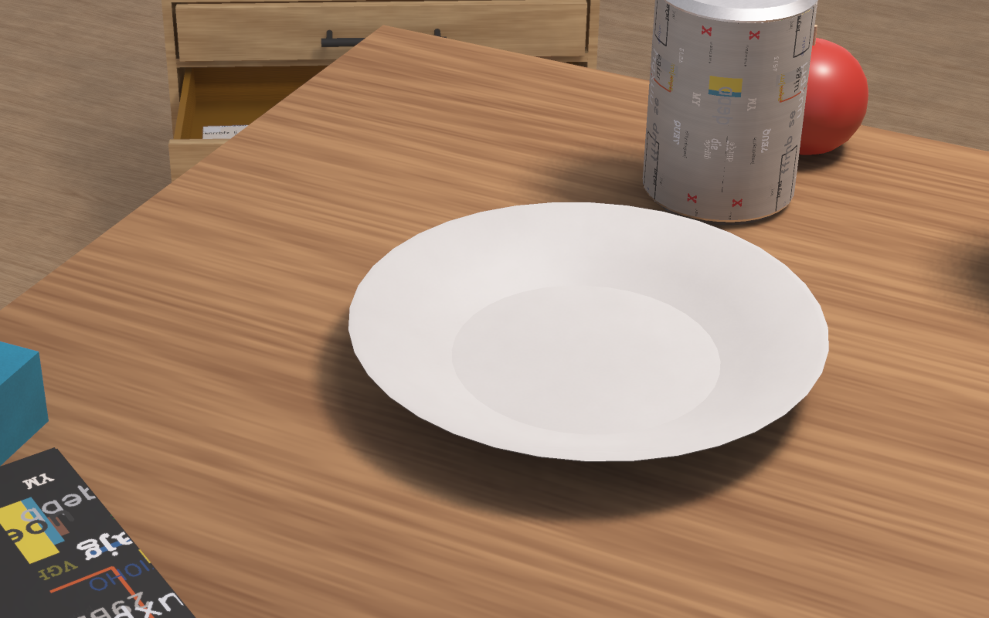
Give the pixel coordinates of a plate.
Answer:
(588, 331)

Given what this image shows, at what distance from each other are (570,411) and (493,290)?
9.3 cm

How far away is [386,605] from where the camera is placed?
24.48 inches

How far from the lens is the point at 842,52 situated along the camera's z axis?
894 mm

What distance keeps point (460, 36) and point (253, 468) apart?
1.610 metres

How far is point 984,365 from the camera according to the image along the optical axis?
756mm

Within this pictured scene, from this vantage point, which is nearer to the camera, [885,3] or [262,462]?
[262,462]

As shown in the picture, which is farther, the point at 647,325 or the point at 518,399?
the point at 647,325

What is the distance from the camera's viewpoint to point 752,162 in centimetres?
83.2

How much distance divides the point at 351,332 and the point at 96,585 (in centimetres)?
16.4

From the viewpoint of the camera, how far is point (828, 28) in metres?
3.271

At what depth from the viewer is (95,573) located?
612mm

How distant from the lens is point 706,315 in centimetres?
77.4

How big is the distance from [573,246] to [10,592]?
0.311 m

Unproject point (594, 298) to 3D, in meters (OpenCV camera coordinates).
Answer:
(0.044, -0.005, 0.788)

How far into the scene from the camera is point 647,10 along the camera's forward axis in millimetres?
3329

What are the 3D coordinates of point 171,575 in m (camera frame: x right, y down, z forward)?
(-0.114, 0.094, 0.633)

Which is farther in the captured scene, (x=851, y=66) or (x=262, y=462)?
(x=851, y=66)
